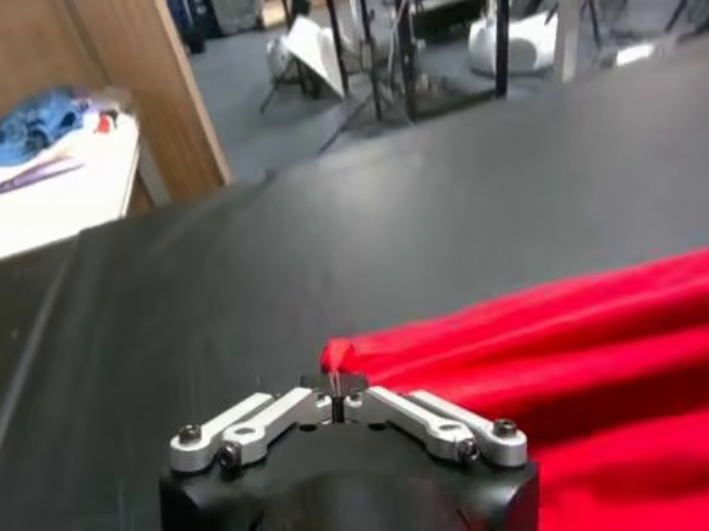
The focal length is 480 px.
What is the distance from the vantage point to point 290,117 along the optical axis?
3.000 metres

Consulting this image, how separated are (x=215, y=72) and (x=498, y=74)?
2.876m

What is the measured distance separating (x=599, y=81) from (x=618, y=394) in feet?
1.535

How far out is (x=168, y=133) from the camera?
101.0cm

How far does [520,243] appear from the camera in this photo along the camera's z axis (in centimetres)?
38.1

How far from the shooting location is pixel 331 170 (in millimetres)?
529

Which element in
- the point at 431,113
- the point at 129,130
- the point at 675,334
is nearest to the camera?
the point at 675,334

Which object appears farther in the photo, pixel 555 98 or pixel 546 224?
pixel 555 98

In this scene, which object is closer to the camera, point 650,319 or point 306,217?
point 650,319

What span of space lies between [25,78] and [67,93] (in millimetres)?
358

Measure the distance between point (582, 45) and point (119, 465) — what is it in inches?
131.87

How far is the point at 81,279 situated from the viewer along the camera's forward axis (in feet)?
1.458

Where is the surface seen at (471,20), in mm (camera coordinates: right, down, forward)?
(888, -1882, 3732)

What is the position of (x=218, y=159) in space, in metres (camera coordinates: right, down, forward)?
(-0.280, -0.217, 0.954)

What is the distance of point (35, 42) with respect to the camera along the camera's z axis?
1.049 m

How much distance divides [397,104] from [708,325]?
8.186 ft

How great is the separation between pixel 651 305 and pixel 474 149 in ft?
0.936

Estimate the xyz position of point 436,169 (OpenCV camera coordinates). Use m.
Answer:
(0.082, -0.097, 0.492)

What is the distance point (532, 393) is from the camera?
26.1cm

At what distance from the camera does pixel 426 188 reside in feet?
1.536

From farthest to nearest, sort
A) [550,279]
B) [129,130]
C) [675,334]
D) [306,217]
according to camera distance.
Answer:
1. [129,130]
2. [306,217]
3. [550,279]
4. [675,334]

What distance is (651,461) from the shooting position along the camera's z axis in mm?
227

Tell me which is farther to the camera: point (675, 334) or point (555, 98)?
point (555, 98)
